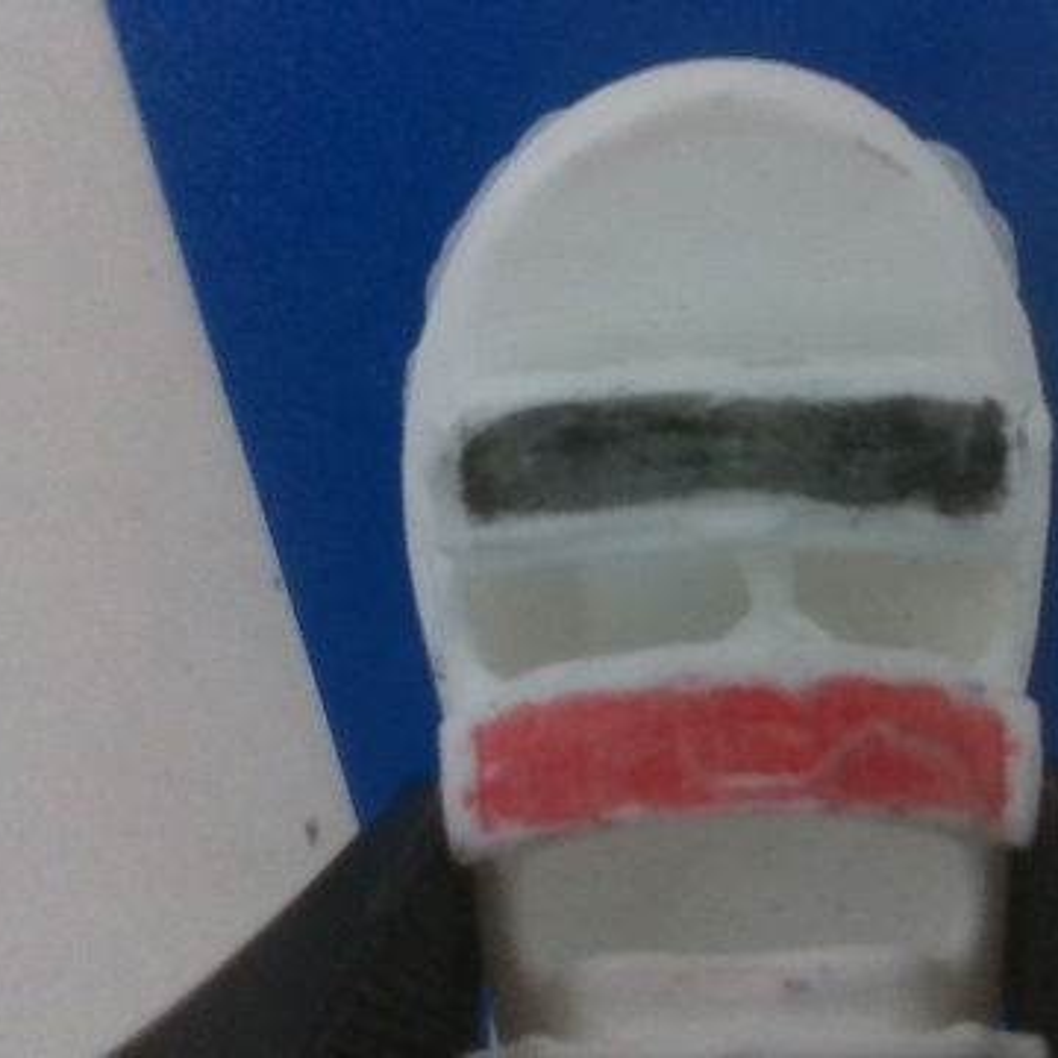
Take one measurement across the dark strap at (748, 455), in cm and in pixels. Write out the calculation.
True size ≈ 4.0 cm
Opposite edges: (453, 462), (1009, 449)
Size in pixels = √((1009 - 453)² + (462 - 449)²) = 556 px
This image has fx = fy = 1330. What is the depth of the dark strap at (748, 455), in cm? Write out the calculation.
Depth = focal length × true size / size in pixels = 1330 × 4.0 / 556 = 9.6 cm
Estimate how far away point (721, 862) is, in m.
0.092
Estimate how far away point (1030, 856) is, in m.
0.108
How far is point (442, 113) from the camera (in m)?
0.136
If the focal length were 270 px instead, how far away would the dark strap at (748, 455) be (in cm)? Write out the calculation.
Depth = focal length × true size / size in pixels = 270 × 4.0 / 556 = 1.9 cm
